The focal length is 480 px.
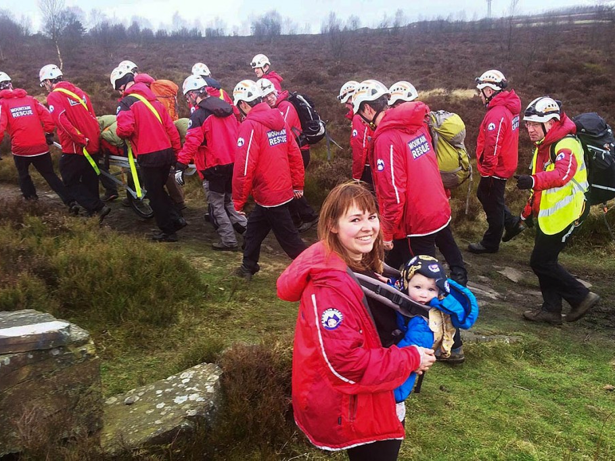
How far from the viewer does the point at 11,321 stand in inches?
117

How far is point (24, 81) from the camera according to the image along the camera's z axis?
26.5 meters

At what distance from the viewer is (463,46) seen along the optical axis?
133 ft

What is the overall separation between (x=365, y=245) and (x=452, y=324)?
23.8 inches

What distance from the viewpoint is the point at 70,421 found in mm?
2554

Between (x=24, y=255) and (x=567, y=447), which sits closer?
(x=567, y=447)

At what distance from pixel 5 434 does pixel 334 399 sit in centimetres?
177

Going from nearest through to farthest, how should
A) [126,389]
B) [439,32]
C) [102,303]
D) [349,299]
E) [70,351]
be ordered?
[349,299], [70,351], [126,389], [102,303], [439,32]

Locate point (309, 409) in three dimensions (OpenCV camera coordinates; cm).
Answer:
(1, 75, 202)

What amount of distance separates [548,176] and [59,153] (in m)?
10.9

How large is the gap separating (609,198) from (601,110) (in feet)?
45.7

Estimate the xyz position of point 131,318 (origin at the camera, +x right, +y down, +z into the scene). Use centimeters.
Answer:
(-158, 79, 431)

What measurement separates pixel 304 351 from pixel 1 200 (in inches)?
254

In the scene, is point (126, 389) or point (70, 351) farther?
point (126, 389)

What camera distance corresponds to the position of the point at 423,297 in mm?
2175

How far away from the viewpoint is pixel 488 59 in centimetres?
3191

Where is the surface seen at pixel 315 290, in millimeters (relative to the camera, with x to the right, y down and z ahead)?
(33, 245, 1952)

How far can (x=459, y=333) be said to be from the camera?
4.07 metres

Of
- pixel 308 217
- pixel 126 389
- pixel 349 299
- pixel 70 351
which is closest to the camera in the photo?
pixel 349 299

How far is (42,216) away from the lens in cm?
601

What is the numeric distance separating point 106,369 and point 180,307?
106 centimetres

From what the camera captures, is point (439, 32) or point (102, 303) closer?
point (102, 303)

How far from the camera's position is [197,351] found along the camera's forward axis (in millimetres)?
3637
